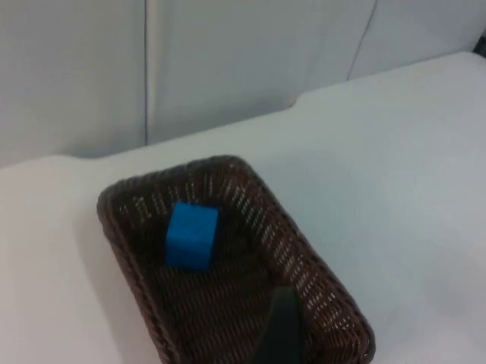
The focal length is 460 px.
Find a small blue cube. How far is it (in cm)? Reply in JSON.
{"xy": [190, 238], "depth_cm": 48.4}
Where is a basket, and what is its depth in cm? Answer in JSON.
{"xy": [205, 318], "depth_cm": 49.1}
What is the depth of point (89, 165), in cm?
62.8
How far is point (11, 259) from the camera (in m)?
0.515
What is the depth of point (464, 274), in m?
0.606
